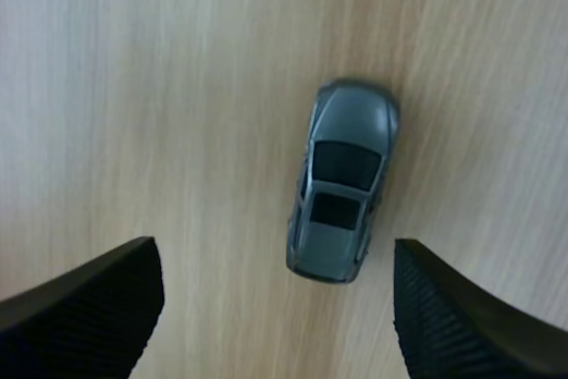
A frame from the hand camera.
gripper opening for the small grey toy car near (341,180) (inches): 0.9
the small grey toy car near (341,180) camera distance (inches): 4.9
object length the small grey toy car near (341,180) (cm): 6.4
